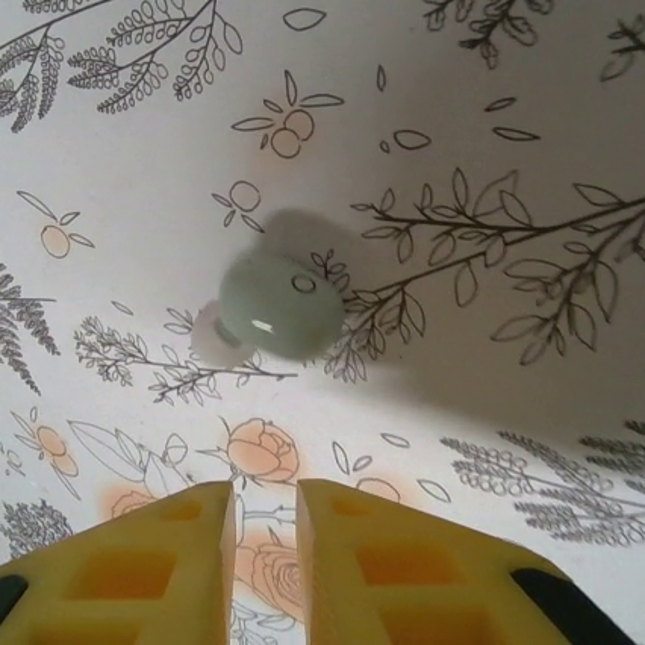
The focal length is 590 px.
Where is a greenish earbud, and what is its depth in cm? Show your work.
Position in the image: (280, 306)
Edge pixels: (220, 297), (324, 349)
Span in pixels = sqrt((324 - 220)^2 + (349 - 297)^2) = 116 px
Physical span: about 2.1 cm
Depth = focal length * physical span / span in pixels = 590 * 2.1 / 116 = 10.7 cm
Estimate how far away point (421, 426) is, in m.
0.106
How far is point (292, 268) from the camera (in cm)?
10.4
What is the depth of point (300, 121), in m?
0.093
